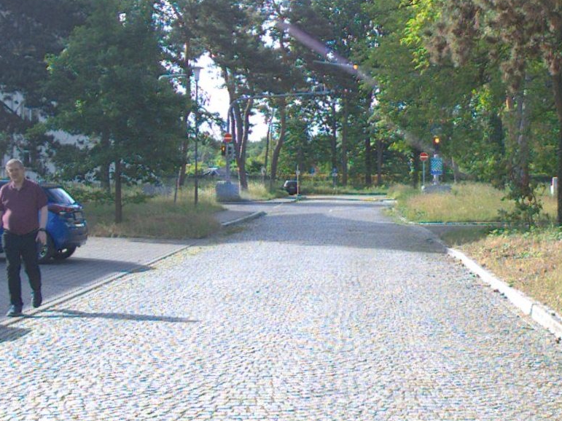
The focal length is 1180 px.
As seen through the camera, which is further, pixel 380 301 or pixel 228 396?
pixel 380 301

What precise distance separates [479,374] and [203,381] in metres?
2.20

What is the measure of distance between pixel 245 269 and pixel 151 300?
4.63 meters

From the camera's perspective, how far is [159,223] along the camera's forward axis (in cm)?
3580

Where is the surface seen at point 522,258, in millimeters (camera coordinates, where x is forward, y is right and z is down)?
(19570, 4052, 775)

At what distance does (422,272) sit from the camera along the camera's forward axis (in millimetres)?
19229

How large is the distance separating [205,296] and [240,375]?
20.4 ft

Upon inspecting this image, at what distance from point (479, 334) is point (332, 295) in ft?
12.6

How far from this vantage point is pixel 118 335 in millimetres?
11963

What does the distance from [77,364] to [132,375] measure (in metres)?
0.85

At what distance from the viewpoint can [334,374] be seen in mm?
9251

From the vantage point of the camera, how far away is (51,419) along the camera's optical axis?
7817mm

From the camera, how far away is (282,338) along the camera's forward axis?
11310mm

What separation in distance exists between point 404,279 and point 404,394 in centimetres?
946

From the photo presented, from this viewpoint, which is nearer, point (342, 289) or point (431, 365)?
point (431, 365)

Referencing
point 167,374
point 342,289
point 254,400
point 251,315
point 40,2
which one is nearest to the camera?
point 254,400

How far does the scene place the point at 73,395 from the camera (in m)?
8.71

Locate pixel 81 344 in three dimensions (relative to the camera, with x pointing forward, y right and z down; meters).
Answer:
(11.32, -1.88, 1.20)

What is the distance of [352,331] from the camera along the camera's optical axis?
11.6 metres

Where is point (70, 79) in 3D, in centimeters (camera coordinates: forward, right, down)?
(4147, -729, -434)

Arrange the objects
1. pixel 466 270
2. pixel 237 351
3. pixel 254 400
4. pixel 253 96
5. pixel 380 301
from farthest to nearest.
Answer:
pixel 253 96
pixel 466 270
pixel 380 301
pixel 237 351
pixel 254 400

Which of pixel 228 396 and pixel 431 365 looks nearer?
pixel 228 396

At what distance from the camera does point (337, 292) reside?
15864mm
